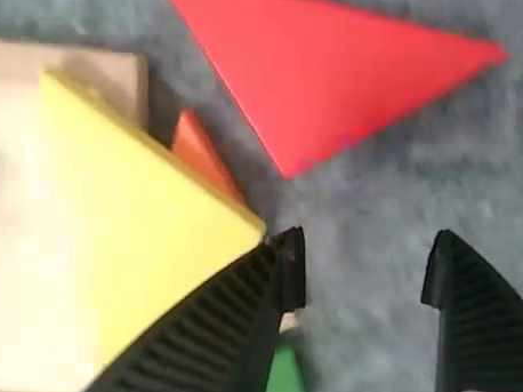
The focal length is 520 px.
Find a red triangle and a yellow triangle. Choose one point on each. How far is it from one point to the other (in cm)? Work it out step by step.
Red triangle: pixel (320, 60), depth ≈ 13.7 cm
Yellow triangle: pixel (137, 218), depth ≈ 14.5 cm
Offset across the image ≈ 6.7 cm
Depth offset = 14.5 - 13.7 = 0.8 cm
Total distance = sqrt(offset across the image^2 + depth offset^2) = sqrt(6.7^2 + 0.8^2) = 6.7 cm
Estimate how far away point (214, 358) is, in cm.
8.6
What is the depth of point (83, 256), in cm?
15.2
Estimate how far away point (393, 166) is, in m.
0.15
